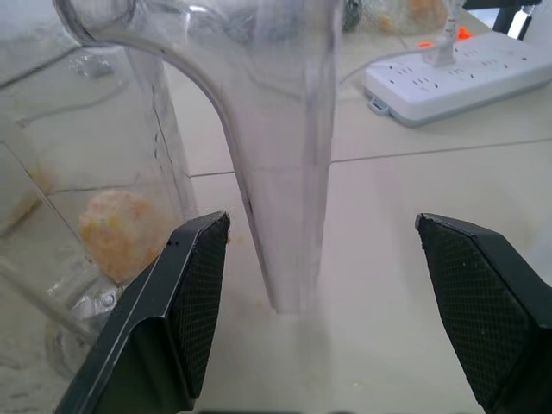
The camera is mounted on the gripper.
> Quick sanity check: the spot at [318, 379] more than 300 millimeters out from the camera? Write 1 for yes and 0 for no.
0
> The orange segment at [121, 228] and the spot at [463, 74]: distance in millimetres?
about 339 millimeters
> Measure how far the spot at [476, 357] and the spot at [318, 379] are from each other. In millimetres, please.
about 110 millimeters
